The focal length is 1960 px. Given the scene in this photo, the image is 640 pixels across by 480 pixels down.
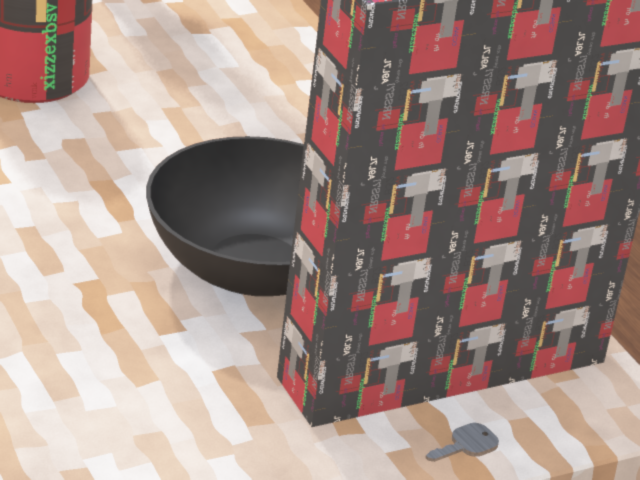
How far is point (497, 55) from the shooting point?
3.571 feet

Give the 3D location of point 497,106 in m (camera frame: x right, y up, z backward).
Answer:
(0.101, 0.076, -1.110)

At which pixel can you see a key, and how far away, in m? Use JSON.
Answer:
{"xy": [467, 442], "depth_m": 1.189}

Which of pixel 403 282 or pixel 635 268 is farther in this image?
pixel 635 268

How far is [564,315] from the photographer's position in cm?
123.3

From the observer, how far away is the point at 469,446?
46.69 inches

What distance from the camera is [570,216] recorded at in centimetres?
118.5

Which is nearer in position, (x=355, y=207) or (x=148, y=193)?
(x=355, y=207)

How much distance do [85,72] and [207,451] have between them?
0.426 m

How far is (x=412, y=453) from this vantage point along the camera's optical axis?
118.0 centimetres

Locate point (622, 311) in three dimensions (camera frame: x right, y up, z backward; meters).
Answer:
(0.448, -0.106, -2.903)

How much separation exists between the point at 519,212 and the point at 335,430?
0.569 feet

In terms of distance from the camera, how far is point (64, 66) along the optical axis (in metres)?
1.459

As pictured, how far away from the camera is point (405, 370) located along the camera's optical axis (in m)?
1.197

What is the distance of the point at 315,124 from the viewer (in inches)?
43.81

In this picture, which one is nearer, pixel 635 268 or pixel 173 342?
pixel 173 342

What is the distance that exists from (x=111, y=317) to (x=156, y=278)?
0.054 meters

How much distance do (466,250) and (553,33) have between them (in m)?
0.145
